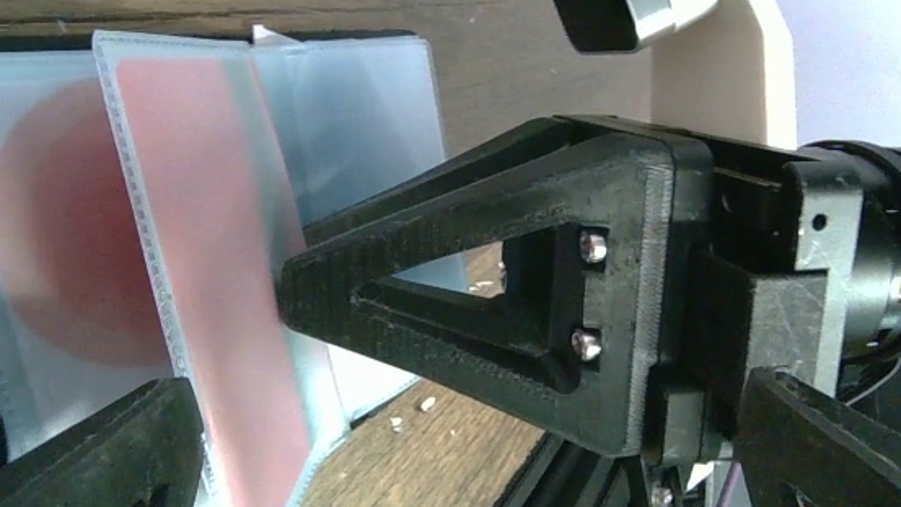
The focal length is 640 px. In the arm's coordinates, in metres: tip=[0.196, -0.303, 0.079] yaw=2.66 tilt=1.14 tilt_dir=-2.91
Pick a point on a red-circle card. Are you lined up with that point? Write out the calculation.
Red-circle card: pixel (36, 209)
Going straight down, the gripper lands at: (266, 395)
Offset right in the picture ≈ -0.035 m
Offset up in the picture ≈ 0.031 m
Picture right, in the arm's axes = (cos(yaw), sin(yaw)) = (cos(2.66), sin(2.66)) = (-0.886, 0.463)
Picture up, in the arm's axes = (-sin(yaw), cos(yaw)) = (-0.463, -0.886)
Move = offset right × picture right + offset up × picture up = -0.035 × (-0.886, 0.463) + 0.031 × (-0.463, -0.886) = (0.017, -0.044) m
New position = tip + move = (0.196, -0.303) + (0.017, -0.044) = (0.213, -0.347) m
Distance to move = √(0.017² + (-0.044)²) = 0.047 m
Lined up (within 0.02 m)? 0.047 ≥ 0.02, so no
